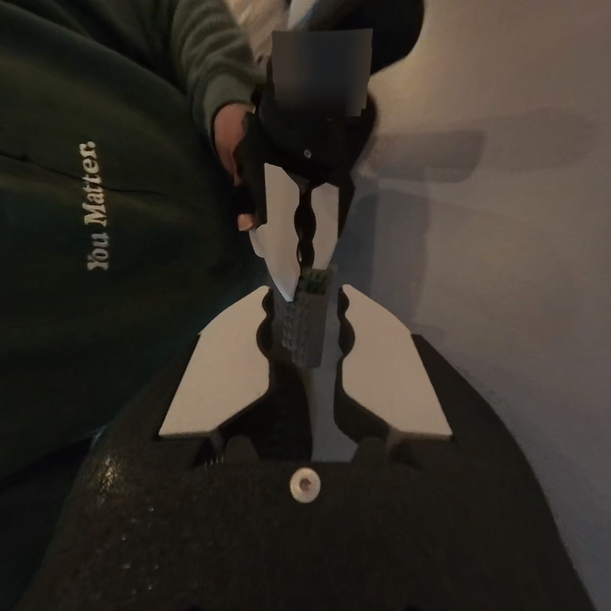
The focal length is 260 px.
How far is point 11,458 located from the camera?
218 millimetres

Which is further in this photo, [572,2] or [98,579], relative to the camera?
[572,2]

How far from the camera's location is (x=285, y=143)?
172mm

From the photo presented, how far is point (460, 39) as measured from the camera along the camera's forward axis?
194 millimetres

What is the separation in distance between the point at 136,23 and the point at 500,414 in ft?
1.583

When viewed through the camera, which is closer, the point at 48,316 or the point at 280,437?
the point at 48,316

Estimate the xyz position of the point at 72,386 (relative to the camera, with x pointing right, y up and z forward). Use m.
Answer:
(-0.208, -0.072, 0.229)

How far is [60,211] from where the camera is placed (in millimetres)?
208

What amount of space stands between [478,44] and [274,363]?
0.322 metres

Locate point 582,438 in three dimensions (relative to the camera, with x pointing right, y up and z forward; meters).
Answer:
(0.142, -0.068, 0.131)

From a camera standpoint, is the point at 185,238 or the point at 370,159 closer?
the point at 370,159

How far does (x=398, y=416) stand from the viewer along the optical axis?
0.217ft

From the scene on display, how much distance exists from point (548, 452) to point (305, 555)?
169mm

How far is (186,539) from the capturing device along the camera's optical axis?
0.043m

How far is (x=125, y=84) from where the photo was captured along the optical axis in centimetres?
25.2

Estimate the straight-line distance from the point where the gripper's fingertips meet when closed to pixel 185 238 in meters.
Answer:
0.201

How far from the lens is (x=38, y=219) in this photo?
199 millimetres

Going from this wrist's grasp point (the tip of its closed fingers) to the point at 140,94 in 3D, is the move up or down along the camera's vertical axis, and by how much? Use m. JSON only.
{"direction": "up", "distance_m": 0.206}

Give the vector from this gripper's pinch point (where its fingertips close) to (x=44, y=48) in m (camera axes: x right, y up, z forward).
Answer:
(-0.215, 0.202, 0.066)

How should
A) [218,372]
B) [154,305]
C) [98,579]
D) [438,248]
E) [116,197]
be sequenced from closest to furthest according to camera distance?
[98,579] → [218,372] → [438,248] → [116,197] → [154,305]

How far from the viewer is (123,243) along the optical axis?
0.241 metres

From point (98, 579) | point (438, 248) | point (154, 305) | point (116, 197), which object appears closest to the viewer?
point (98, 579)

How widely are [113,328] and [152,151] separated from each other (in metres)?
0.182

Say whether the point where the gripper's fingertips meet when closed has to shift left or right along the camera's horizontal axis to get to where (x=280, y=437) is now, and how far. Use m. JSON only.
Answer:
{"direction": "left", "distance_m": 0.026}

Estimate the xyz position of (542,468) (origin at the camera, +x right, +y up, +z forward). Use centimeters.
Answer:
(13.0, -8.9, 14.0)

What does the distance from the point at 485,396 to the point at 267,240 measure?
17.2 cm

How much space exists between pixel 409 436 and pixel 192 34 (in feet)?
1.299
